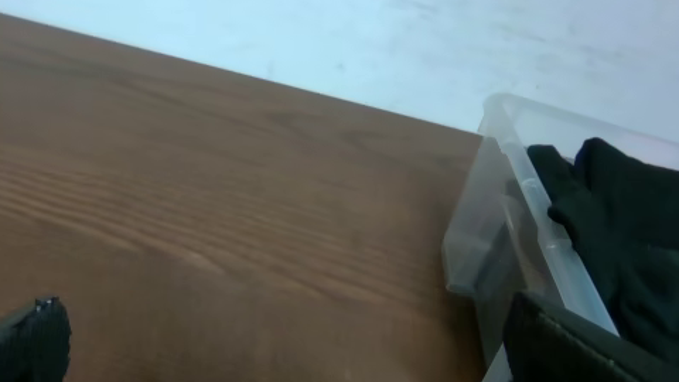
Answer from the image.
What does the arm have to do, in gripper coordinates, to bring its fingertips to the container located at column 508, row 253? right 13.6 cm, down 9.9 cm and forward 14.6 cm
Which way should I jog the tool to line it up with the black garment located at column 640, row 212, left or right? right
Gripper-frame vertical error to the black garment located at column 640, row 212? down 6.8 cm
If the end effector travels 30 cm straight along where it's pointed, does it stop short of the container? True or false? false
